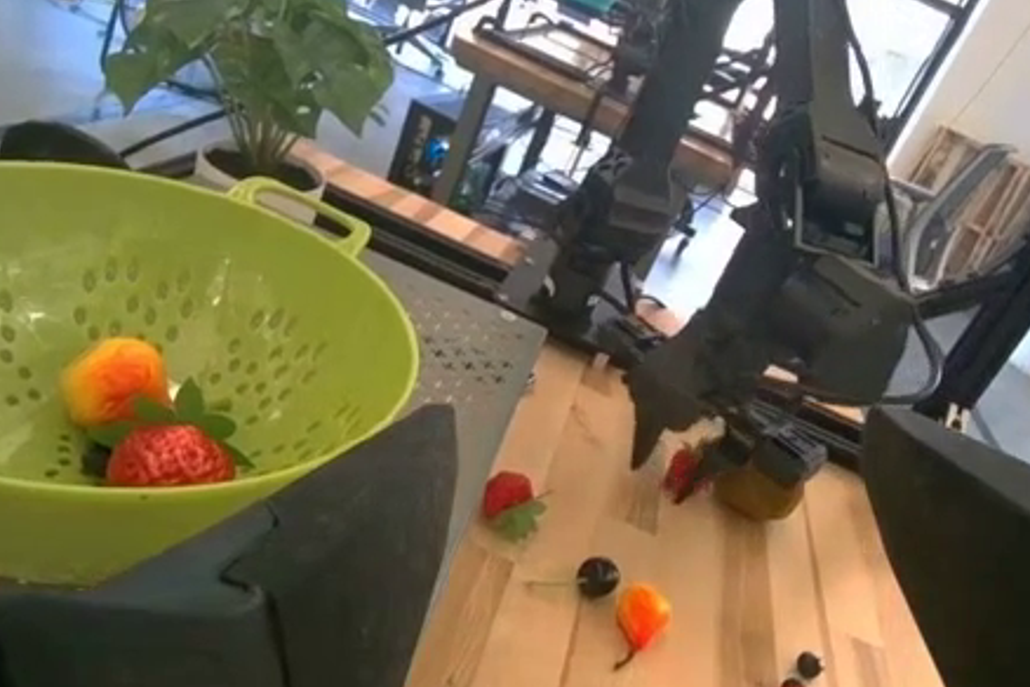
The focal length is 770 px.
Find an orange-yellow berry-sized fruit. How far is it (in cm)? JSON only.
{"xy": [116, 377], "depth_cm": 22.7}
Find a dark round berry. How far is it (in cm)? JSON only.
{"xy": [596, 572], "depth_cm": 46.0}
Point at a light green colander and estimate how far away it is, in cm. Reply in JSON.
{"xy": [64, 255], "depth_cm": 24.3}
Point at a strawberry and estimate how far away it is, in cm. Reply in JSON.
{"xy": [168, 455], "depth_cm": 19.5}
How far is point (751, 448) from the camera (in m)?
0.560
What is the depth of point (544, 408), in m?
0.613
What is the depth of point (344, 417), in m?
0.241
